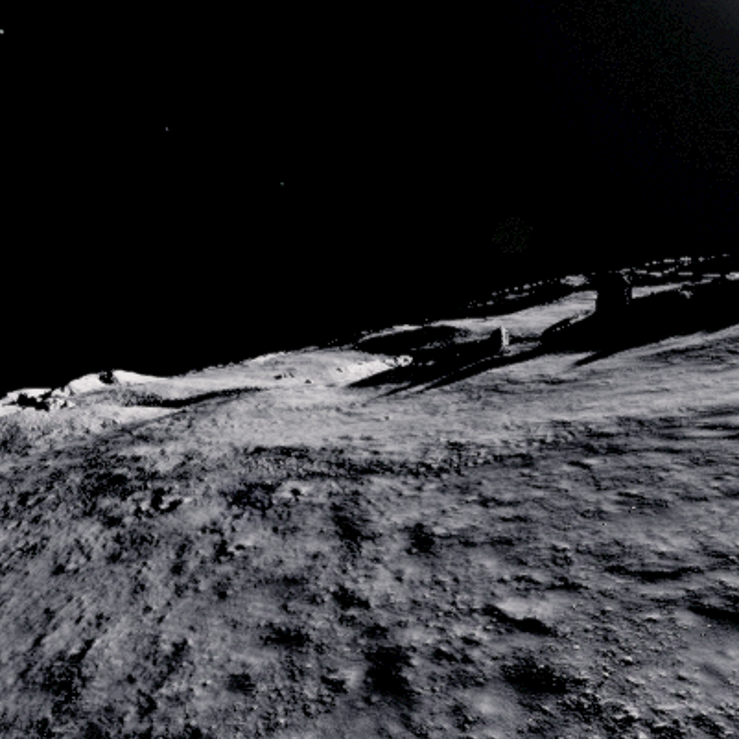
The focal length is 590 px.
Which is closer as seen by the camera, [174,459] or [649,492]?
[649,492]

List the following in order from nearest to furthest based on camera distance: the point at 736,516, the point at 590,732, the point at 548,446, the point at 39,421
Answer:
the point at 590,732, the point at 736,516, the point at 548,446, the point at 39,421

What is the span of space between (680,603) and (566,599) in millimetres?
1461

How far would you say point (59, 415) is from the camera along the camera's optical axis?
5341 cm

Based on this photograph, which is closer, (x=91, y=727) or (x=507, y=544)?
(x=91, y=727)

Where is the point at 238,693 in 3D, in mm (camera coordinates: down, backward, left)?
(4405, -8231, 1751)

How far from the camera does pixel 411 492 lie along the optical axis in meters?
15.3

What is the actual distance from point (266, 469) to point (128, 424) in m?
30.4

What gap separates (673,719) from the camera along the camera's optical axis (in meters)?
5.49

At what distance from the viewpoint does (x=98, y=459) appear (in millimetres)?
29721

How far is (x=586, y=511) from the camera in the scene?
11.0 m

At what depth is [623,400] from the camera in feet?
69.4

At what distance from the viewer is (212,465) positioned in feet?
79.7

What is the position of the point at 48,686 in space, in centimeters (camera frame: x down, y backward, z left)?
(520, -1009, 522)

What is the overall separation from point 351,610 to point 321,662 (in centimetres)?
128

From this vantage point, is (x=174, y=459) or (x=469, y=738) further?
(x=174, y=459)

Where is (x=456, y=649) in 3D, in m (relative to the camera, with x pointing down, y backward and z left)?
(3.63, -7.69, -1.14)

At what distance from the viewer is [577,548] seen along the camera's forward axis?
959cm

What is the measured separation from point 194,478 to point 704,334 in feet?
97.4

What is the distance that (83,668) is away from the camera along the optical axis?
1040cm

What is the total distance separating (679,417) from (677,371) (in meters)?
9.46

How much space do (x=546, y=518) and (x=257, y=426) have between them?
23.0 m

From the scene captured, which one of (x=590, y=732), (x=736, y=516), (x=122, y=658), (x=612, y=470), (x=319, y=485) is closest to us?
(x=590, y=732)
